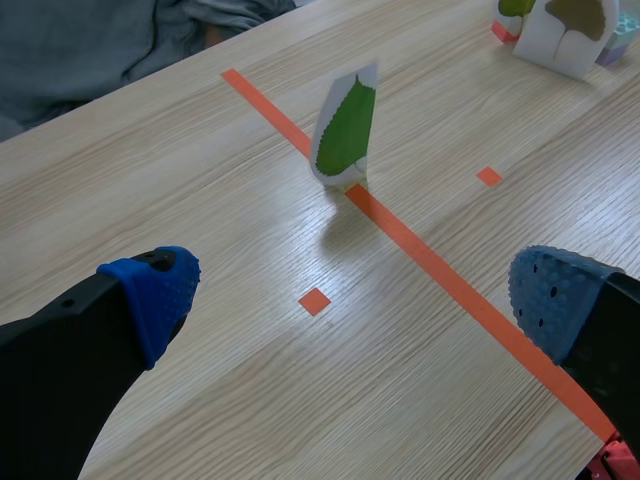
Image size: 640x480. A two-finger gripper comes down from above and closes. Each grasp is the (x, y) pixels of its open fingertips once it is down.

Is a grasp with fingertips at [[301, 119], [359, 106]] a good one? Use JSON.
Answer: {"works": false, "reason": "finger_hits_object"}

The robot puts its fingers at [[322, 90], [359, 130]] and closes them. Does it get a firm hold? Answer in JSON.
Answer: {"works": true}

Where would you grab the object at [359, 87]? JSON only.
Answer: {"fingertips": [[304, 131], [381, 77]]}

